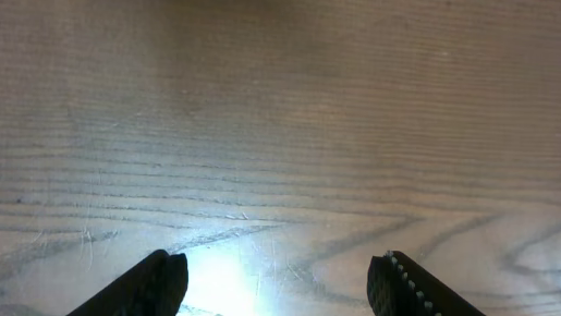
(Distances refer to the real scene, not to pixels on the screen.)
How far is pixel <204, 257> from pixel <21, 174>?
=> approx 4.8 inches
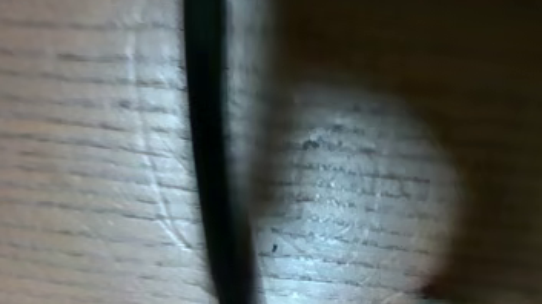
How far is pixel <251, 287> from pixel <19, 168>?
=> approx 1.9 inches
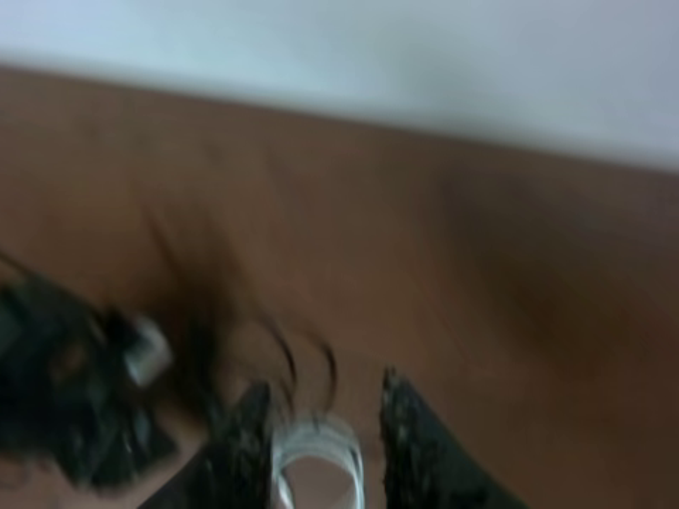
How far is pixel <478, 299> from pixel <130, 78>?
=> approx 23.1 inches
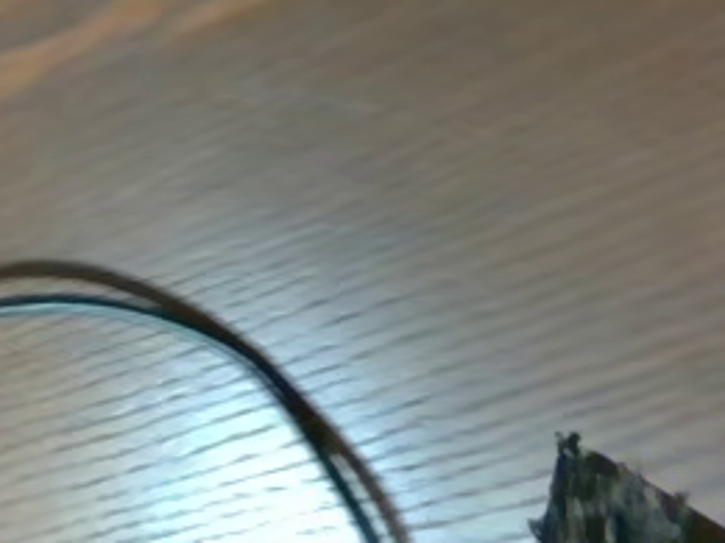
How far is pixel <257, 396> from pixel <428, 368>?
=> approx 1.7 inches
